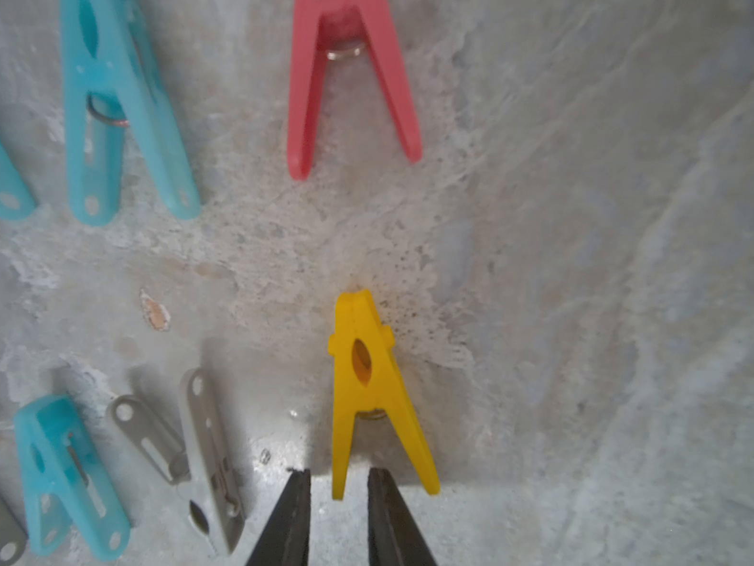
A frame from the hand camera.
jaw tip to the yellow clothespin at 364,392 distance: 3.1 centimeters
